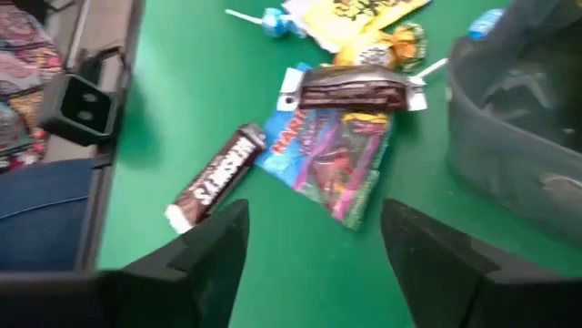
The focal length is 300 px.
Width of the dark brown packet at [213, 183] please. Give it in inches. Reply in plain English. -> For the dark brown packet at [213, 183], the width is 0.9 in.
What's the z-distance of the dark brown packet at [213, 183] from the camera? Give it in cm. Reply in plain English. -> Measured from the camera, the dark brown packet at [213, 183] is 19.8 cm away.
